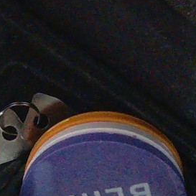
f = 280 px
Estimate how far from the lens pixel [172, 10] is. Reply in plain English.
About 8.6 centimetres.

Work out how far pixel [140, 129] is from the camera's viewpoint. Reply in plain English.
8.6 centimetres, roughly.

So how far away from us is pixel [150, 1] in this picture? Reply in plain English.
8.5 centimetres, roughly.

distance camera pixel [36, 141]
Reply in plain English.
Approximately 10.1 centimetres.

